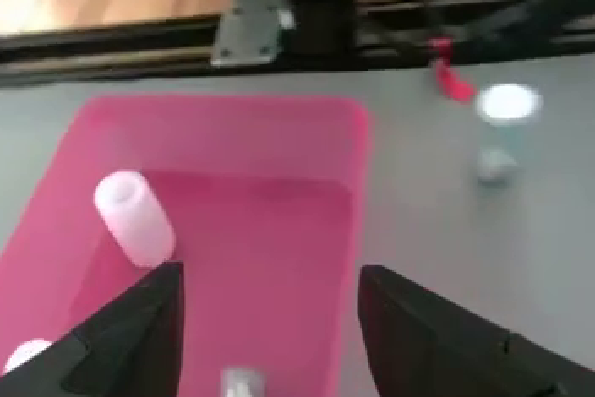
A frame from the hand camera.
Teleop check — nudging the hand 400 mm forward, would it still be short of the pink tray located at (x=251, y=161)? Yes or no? no
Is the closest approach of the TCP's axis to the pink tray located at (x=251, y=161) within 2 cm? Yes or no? no
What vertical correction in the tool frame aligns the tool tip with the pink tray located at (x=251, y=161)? down 48 mm
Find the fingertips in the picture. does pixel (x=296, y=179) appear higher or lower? higher
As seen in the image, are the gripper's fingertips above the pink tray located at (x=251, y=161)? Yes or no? no
